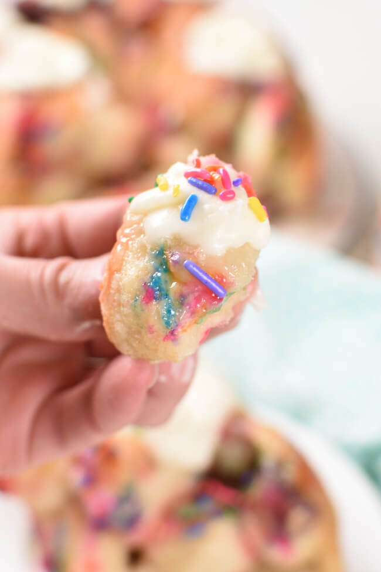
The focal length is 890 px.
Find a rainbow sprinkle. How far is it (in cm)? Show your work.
Position in the image: (205, 278)
Edges: (184, 261), (225, 295)
Span in pixels = √((225 − 184)² + (295 − 261)²) = 53 px
Real span ≈ 1.0 cm
Depth = focal length × real span / span in pixels = 890 × 1.0 / 53 = 16.8 cm
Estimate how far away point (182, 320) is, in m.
0.17
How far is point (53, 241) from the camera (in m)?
0.24
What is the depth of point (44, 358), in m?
0.24
